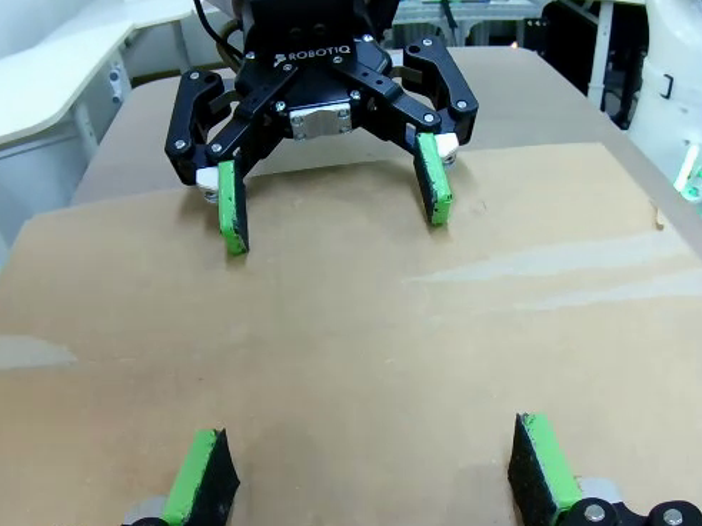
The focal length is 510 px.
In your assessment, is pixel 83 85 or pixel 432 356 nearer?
pixel 432 356

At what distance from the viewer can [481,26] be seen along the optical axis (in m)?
1.728

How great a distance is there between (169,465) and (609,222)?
21.1 cm

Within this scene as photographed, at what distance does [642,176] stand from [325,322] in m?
0.405

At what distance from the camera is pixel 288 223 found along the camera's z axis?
0.232 meters

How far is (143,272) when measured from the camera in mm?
212

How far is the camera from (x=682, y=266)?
0.648ft

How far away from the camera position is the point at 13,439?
14.8cm

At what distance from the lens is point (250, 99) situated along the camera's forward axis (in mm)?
235

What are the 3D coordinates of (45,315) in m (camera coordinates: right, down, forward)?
(-0.132, 0.021, 0.196)

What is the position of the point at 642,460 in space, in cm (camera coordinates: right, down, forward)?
(9.0, 5.9, 13.3)

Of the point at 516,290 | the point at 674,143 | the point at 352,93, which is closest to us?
the point at 516,290

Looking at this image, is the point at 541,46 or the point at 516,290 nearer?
the point at 516,290

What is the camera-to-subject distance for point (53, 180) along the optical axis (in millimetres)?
960

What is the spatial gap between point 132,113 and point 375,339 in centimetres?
58.6

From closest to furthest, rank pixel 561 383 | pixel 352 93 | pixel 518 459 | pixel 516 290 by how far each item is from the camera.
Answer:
pixel 518 459, pixel 561 383, pixel 516 290, pixel 352 93

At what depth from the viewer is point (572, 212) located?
228 mm

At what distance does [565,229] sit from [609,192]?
0.048 m

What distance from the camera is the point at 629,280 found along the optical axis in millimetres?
192

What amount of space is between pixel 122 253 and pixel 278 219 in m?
0.075

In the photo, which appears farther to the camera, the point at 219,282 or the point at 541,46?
the point at 541,46

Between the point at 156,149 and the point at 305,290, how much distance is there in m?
0.417

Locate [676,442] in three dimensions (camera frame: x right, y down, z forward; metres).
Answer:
(0.105, 0.055, 0.136)
